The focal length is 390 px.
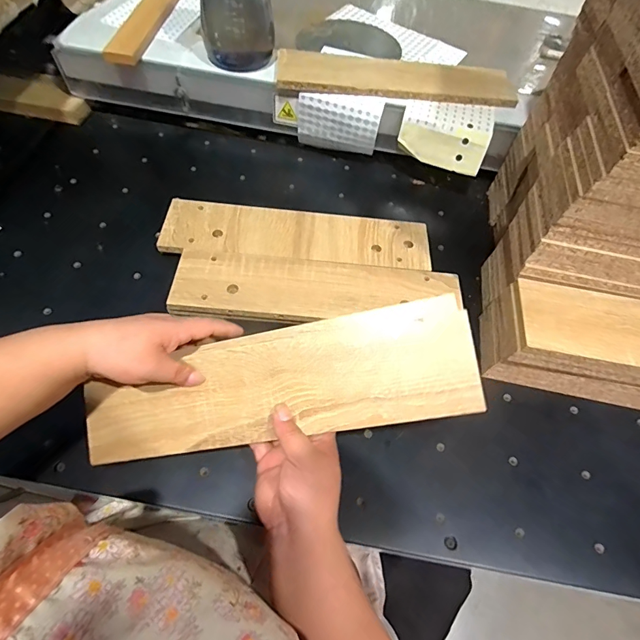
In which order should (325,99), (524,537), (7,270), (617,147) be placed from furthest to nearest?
(325,99)
(7,270)
(524,537)
(617,147)

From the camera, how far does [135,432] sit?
371mm

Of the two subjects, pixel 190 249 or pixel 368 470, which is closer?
pixel 368 470

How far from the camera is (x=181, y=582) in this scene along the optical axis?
232 mm

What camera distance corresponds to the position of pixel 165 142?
0.648 meters

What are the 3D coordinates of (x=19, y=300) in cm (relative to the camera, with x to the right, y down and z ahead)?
(-37.2, -2.5, 47.7)

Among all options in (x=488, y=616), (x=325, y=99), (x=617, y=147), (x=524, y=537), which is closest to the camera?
(x=617, y=147)

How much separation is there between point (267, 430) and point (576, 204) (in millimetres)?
363

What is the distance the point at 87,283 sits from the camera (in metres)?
0.500

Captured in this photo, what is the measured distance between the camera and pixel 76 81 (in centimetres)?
62.0

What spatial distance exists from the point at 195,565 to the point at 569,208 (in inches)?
17.23

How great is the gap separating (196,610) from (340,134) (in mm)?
620

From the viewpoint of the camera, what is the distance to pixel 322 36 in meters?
0.649

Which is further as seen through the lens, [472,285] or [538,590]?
[538,590]

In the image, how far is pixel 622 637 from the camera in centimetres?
105.1

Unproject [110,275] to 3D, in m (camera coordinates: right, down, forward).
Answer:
(-0.277, -0.058, 0.508)

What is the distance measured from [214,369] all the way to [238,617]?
0.200 metres

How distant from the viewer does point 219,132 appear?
66.3 cm

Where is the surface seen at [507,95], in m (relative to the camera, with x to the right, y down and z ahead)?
(0.292, -0.349, 0.600)

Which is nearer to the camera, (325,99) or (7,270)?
(7,270)

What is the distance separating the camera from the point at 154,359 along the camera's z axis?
328mm

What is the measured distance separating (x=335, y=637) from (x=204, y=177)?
602 millimetres

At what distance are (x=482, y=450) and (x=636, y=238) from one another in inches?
10.58
